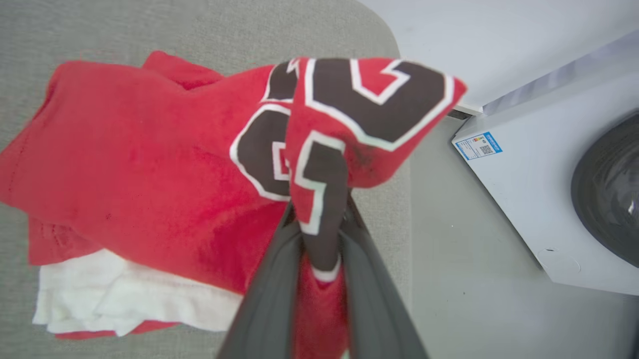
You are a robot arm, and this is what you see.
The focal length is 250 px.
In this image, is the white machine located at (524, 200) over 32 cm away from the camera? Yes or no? yes
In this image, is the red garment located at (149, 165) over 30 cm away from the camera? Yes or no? no
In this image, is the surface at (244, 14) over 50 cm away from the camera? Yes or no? no
